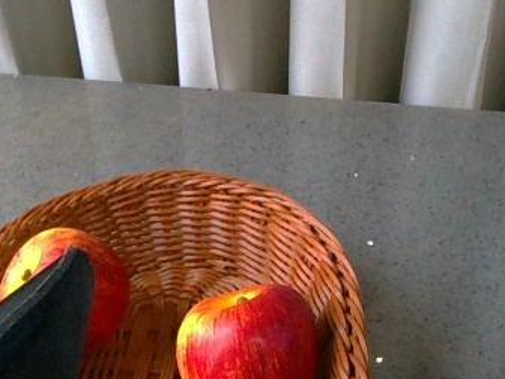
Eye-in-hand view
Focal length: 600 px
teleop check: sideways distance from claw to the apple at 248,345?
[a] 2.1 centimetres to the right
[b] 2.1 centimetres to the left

[b] 2.1 centimetres to the left

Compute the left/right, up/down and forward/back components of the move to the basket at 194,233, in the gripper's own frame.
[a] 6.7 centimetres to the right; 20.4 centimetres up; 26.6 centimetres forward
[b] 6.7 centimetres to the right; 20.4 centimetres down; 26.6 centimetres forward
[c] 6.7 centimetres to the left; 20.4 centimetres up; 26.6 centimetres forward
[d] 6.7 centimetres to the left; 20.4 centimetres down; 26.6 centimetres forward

[d] 6.7 centimetres to the left; 20.4 centimetres down; 26.6 centimetres forward

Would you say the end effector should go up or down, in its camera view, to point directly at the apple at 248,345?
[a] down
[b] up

[a] down

